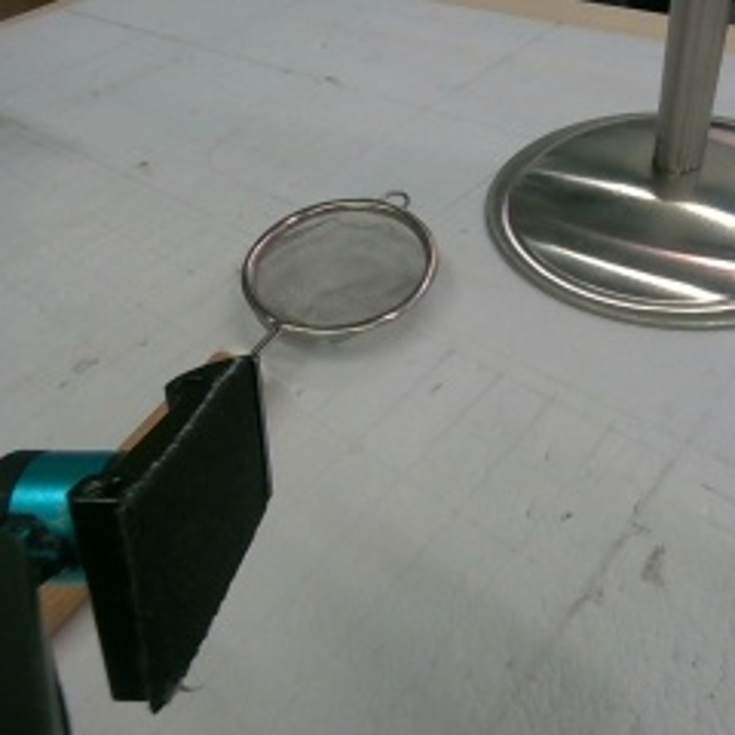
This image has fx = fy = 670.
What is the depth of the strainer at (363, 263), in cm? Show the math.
True span ≈ 7.3 cm
Opposite edges: (242, 284), (432, 252)
Apparent span = sqrt((432 - 242)^2 + (284 - 252)^2) = 193 px
Distance = focal length * true span / apparent span = 670 * 7.3 / 193 = 25.3 cm
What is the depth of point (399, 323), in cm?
23.5
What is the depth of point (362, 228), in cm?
27.9
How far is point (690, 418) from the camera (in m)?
0.194
